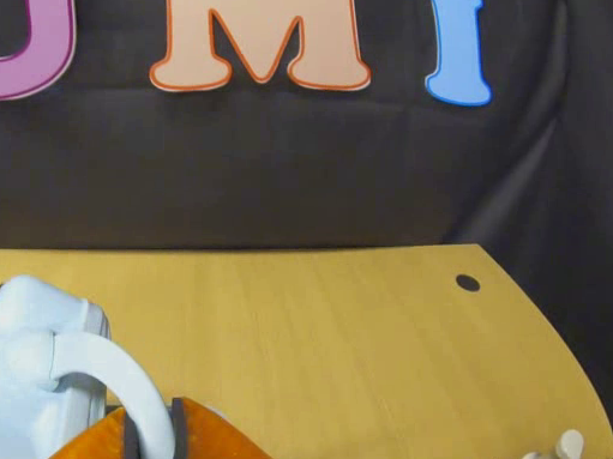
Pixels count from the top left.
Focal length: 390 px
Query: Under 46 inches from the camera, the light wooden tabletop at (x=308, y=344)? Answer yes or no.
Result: yes
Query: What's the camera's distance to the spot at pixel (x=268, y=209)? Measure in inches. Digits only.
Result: 25.1
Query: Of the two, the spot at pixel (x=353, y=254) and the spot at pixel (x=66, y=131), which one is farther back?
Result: spot at pixel (x=353, y=254)
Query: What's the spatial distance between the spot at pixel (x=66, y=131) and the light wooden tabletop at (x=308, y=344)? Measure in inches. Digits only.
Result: 18.9
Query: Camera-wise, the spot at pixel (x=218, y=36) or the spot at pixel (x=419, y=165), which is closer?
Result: spot at pixel (x=218, y=36)
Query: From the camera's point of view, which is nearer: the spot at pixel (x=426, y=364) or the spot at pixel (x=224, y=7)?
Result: spot at pixel (x=224, y=7)
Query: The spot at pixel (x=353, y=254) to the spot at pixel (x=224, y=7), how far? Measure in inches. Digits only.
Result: 20.7
